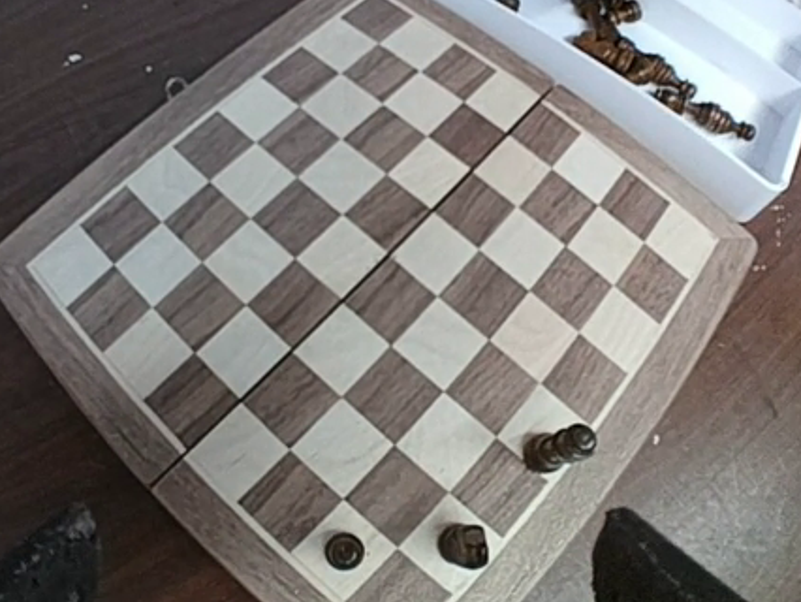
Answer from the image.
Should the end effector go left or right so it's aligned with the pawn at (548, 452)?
Right

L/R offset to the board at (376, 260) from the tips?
Right 1.2cm

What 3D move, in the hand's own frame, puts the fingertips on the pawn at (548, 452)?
Right 7.7cm, down 8.7cm, forward 10.6cm

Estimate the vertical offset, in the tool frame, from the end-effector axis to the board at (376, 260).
Down 4.6cm

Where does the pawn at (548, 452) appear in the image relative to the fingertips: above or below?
Above

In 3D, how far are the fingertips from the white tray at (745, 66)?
39.9cm

